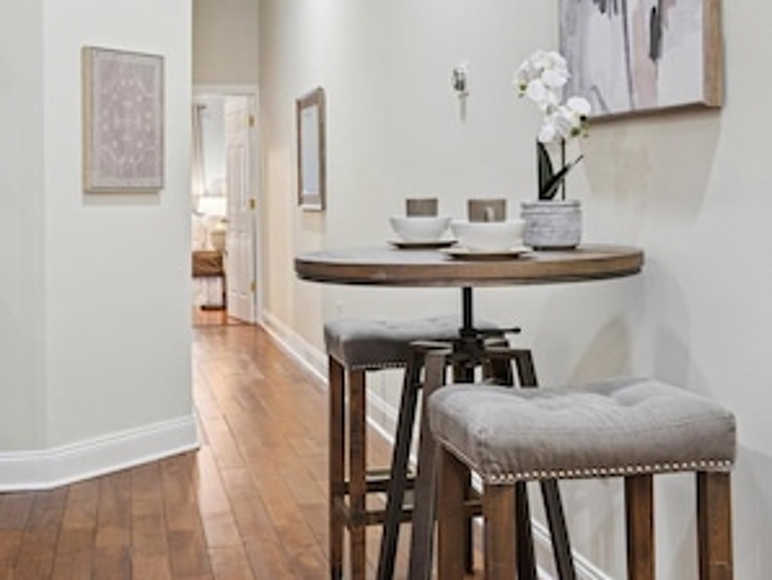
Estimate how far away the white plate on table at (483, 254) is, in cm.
213.5
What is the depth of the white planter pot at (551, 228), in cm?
233.0
